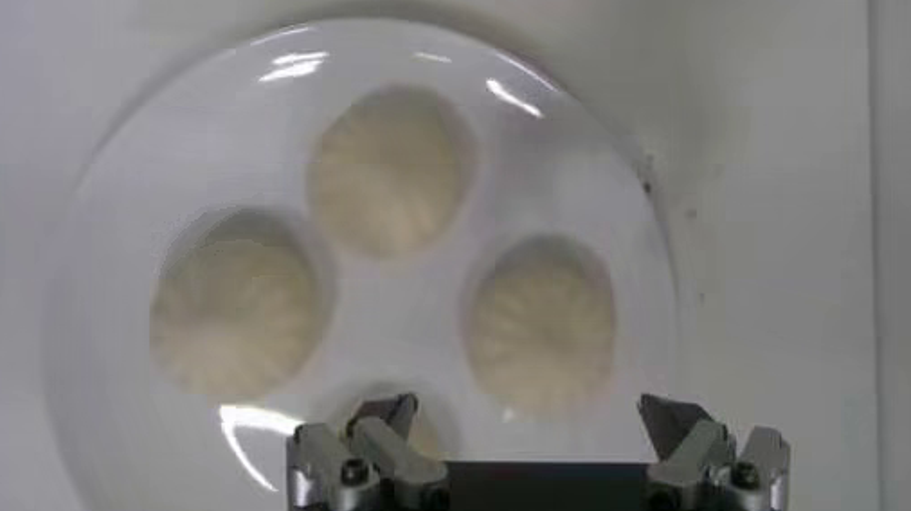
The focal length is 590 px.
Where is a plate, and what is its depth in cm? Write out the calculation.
Pixel: (173, 456)
Endpoints: (49, 403), (639, 176)
Apparent size = √((639 - 49)² + (403 - 176)²) = 632 px
Real size ≈ 32.1 cm
Depth = focal length · real size / apparent size = 590 · 32.1 / 632 = 30.0 cm
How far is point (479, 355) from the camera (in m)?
0.320
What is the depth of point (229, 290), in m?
0.299
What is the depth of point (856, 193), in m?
0.355
